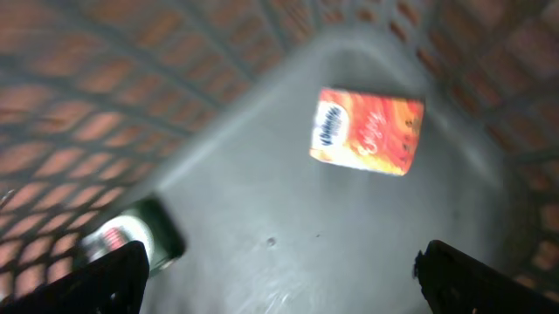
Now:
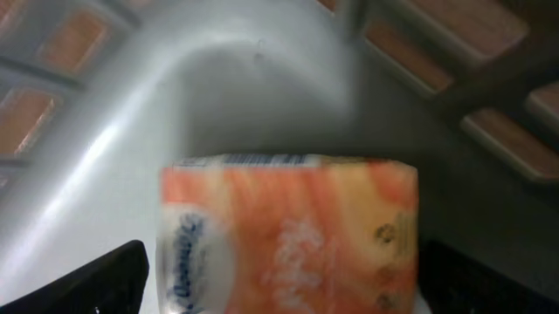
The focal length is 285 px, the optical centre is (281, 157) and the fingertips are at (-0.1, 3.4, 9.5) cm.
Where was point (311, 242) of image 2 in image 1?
[381, 122]
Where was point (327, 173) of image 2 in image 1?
[390, 99]
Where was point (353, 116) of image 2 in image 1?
[403, 86]
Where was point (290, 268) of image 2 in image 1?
[371, 130]
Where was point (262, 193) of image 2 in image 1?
[364, 102]
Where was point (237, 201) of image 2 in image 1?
[353, 104]
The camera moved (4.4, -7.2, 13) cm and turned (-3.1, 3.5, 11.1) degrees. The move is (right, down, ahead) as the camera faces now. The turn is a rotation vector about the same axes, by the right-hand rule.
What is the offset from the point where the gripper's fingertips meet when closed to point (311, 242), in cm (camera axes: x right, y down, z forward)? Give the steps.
Match in image 1: (381, 122)
Lens distortion: small
Without the rotation = (381, 122) rotated by (3.1, -3.5, -11.1) degrees = (353, 90)
Shift in y = 90 - 242 = -152 px
Pixels from centre = 90 - 157 = -67 px
Depth = (focal length * move down - pixels from centre * move ahead) / shift = (285 * (-7.2) - (-67) * 13) / (-152) = (-2052 - (-871)) / (-152) = -1181 / (-152) = 7.8 cm
Right of the camera = (x - centre x) * depth / focal length = (311 - 281) * 7.8 / 285 = 0.8 cm
Down from the camera = (y - centre y) * depth / focal length = (242 - 157) * 7.8 / 285 = 2.3 cm
Offset = (right, down, depth) - fingertips = (0.8, 2.3, 7.8) - (-0.1, 3.4, 9.5) = (0.9, -1.1, -1.7) cm
Is that point where the fingertips would close? maybe
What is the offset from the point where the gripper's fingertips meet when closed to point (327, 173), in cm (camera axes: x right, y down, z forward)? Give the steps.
Match in image 1: (390, 99)
Lens distortion: small
Without the rotation = (390, 99) rotated by (3.1, -3.5, -11.1) degrees = (357, 66)
Shift in y = 66 - 173 = -107 px
Pixels from centre = 66 - 157 = -91 px
Depth = (focal length * move down - pixels from centre * move ahead) / shift = (285 * (-7.2) - (-91) * 13) / (-107) = (-2052 - (-1183)) / (-107) = -869 / (-107) = 8.1 cm
Right of the camera = (x - centre x) * depth / focal length = (327 - 281) * 8.1 / 285 = 1.3 cm
Down from the camera = (y - centre y) * depth / focal length = (173 - 157) * 8.1 / 285 = 0.5 cm
Offset = (right, down, depth) - fingertips = (1.3, 0.5, 8.1) - (-0.1, 3.4, 9.5) = (1.4, -2.9, -1.4) cm
Is that point where the fingertips would close? no
